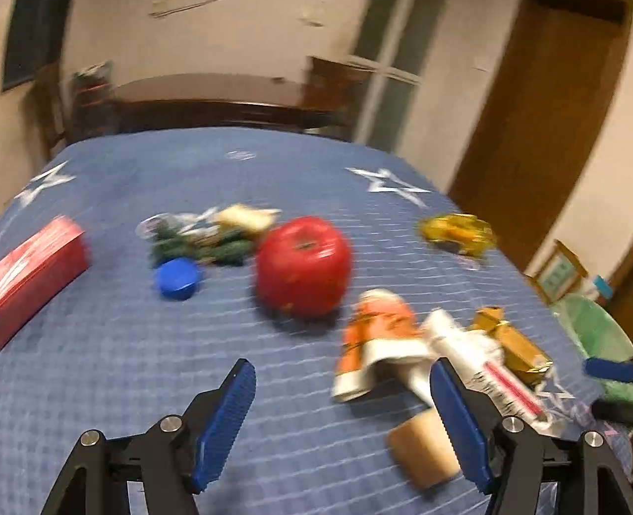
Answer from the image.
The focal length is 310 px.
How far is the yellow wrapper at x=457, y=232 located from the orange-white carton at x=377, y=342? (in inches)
10 in.

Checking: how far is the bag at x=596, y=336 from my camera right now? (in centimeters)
39 cm.

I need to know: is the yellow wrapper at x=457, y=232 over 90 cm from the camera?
No.

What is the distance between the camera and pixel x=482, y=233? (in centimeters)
38 cm.

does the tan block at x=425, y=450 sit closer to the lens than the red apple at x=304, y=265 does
Yes.

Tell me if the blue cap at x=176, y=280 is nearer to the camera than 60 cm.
Yes.

